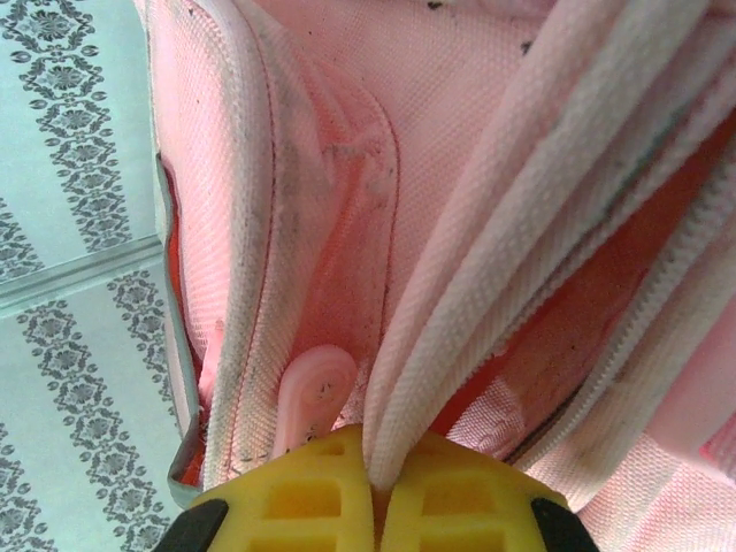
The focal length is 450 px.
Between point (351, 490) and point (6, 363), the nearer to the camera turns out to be point (351, 490).
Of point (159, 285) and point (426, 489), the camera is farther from point (159, 285).
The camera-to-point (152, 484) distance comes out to 0.686 metres.
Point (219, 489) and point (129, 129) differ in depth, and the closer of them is point (219, 489).
